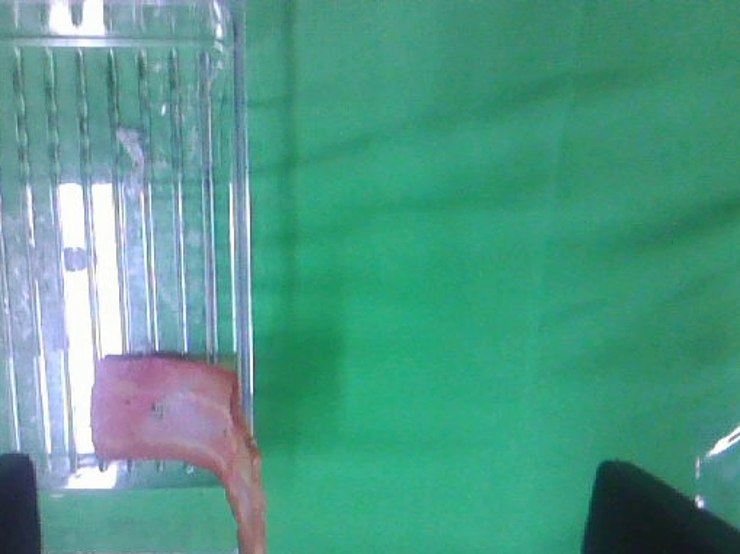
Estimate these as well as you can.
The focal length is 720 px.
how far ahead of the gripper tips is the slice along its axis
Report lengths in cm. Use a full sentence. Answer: Measured along the approach axis, the fingertips are short of the slice by 14.7 centimetres.
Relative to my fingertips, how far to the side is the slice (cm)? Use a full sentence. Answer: Seen from the wrist camera, the slice is offset from the fingertips by 5.7 centimetres to the left.
